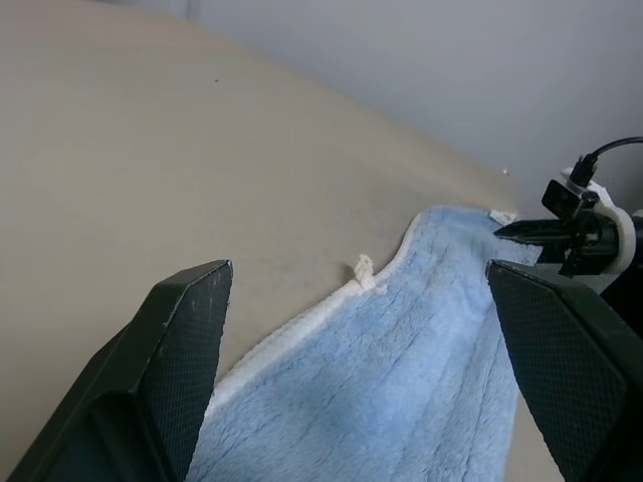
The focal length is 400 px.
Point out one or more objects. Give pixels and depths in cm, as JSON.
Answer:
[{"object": "towel", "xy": [402, 381], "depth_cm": 19.1}]

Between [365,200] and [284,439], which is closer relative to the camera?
[284,439]

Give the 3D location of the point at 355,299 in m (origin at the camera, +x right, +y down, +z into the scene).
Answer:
(0.019, 0.033, 0.228)

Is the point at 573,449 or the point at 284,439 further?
the point at 284,439

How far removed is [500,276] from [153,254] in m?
0.173

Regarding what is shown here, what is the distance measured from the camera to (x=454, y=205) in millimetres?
459

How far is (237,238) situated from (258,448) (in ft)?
0.449

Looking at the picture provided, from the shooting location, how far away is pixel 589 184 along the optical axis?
363mm

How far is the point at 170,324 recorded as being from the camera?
0.066 metres

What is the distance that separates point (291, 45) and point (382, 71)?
208mm

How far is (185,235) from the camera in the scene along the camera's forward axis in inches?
9.15

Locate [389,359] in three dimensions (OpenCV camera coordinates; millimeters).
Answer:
(34, 59, 199)

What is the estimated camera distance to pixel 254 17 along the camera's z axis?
876 millimetres

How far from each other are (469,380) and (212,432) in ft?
0.458

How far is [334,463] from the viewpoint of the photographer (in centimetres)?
14.4

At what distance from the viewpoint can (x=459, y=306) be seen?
26.6cm

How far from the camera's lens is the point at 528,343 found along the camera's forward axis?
0.273 feet
